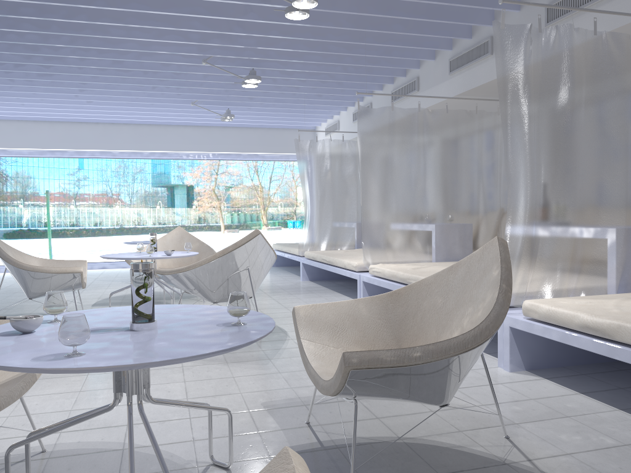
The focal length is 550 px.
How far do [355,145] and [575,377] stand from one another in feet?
16.4

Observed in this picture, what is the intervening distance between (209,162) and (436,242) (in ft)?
23.4

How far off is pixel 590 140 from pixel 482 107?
9.80 ft

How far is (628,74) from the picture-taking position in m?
3.07

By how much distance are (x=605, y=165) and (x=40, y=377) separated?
333 cm

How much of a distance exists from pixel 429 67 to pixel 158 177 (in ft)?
22.6

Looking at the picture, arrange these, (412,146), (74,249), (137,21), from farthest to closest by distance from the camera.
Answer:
(74,249), (412,146), (137,21)

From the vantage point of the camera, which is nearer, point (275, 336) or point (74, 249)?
point (275, 336)

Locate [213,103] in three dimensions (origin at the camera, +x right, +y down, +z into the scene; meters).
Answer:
(-1.46, -1.91, 7.83)

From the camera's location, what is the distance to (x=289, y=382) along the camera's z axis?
2.78 meters

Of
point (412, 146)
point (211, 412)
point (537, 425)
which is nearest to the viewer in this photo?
point (211, 412)

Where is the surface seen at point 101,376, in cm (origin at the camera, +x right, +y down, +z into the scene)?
(-114, 75, 293)

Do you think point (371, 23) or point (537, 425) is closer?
point (537, 425)

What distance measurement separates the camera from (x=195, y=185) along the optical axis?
1127cm

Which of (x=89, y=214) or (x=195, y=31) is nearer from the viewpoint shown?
(x=195, y=31)

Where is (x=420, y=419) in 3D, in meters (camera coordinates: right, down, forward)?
(0.43, 0.75, 2.25)

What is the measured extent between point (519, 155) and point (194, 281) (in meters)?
2.33

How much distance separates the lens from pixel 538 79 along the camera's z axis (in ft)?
9.77

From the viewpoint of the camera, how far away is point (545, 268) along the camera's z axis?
302cm

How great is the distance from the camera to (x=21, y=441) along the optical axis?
1.53 metres

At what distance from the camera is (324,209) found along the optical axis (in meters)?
7.27

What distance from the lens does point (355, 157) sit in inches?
288

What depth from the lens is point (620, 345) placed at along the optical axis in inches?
87.7
